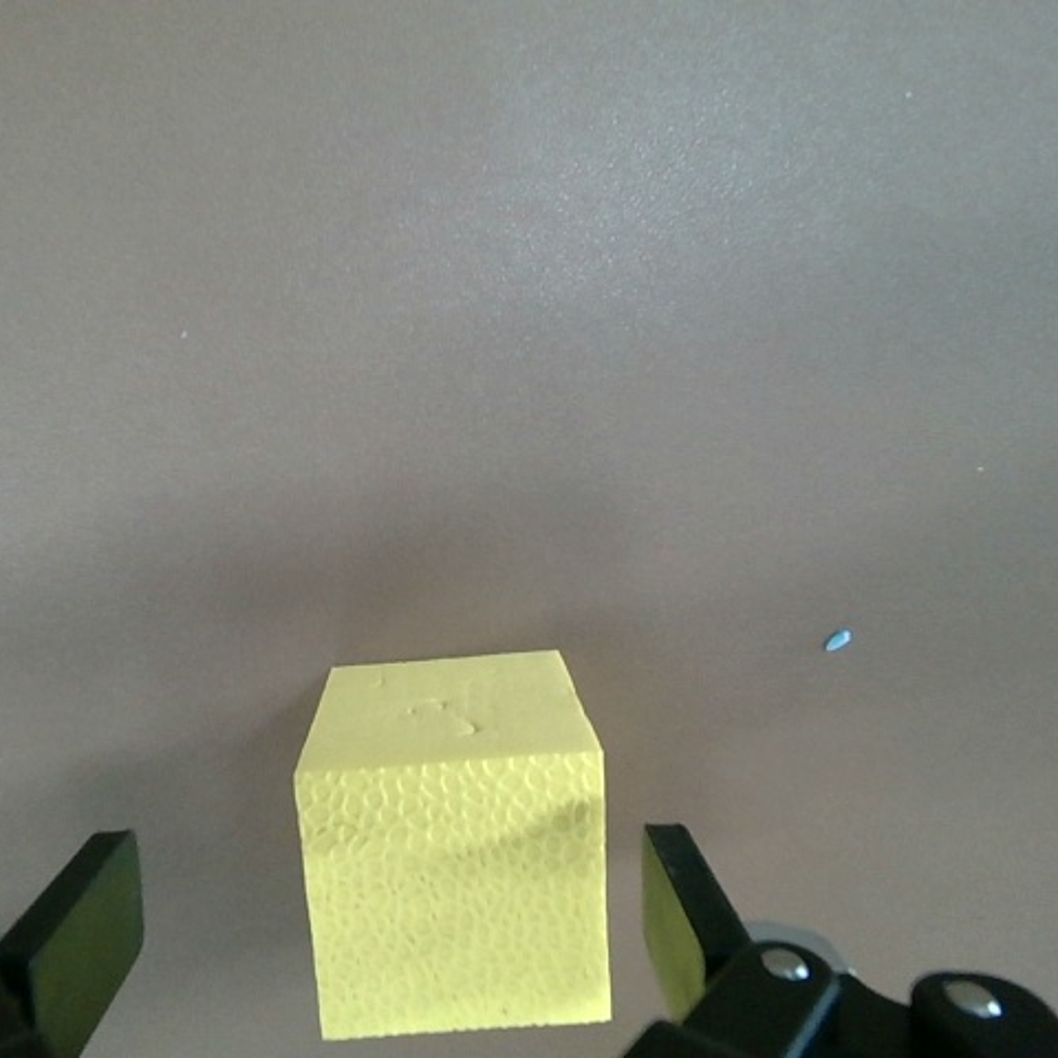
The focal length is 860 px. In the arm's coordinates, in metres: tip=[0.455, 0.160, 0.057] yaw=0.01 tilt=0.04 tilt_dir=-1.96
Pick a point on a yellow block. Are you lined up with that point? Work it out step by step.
Yellow block: at (450, 776)
Where the gripper would land: (392, 843)
Offset right in the image ≈ 0.011 m
Offset up in the image ≈ 0.014 m
Image right, in the arm's axes = (cos(yaw), sin(yaw)) = (cos(0.01), sin(0.01)) = (1.000, 0.010)
Image up, in the arm's axes = (-sin(yaw), cos(yaw)) = (-0.010, 1.000)
Move = offset right × image right + offset up × image up = 0.011 × (1.000, 0.010) + 0.014 × (-0.010, 1.000) = (0.011, 0.014) m
Target = tip + move = (0.455, 0.160) + (0.011, 0.014) = (0.466, 0.174) m
Distance to move = √(0.011² + 0.014²) = 0.018 m
Lined up (within 0.02 m)? 0.018 < 0.02, so yes
